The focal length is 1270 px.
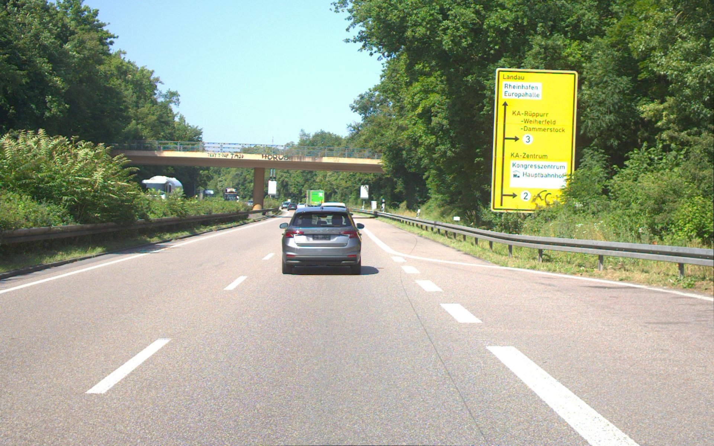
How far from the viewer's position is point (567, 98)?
1856 inches

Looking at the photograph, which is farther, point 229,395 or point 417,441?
point 229,395

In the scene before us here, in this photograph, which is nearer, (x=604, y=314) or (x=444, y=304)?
(x=604, y=314)

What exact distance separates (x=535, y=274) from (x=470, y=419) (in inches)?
719

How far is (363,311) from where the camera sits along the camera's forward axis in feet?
59.3

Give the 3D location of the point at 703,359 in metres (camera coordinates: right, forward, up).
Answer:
(3.47, 12.68, -1.40)

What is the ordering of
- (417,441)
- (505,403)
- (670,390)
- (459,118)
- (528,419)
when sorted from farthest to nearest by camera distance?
(459,118) → (670,390) → (505,403) → (528,419) → (417,441)

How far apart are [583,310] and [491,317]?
199 centimetres

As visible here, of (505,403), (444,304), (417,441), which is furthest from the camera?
(444,304)

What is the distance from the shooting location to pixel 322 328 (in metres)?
15.4

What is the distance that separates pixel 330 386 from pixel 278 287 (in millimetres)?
12004

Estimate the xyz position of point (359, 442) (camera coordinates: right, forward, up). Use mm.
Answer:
(29, 8071, -1407)

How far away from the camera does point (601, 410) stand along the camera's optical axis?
950 centimetres

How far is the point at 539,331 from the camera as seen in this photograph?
606 inches

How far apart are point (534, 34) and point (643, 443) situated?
46.8 m

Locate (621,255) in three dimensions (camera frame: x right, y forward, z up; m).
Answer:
(5.80, 27.65, -0.79)

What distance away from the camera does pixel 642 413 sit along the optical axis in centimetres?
935

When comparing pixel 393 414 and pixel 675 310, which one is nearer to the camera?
pixel 393 414

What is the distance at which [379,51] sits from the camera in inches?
2153

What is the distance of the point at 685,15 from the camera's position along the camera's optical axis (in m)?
38.4

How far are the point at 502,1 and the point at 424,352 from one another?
124ft

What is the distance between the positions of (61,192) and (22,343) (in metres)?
22.0

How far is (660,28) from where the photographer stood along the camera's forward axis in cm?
3939
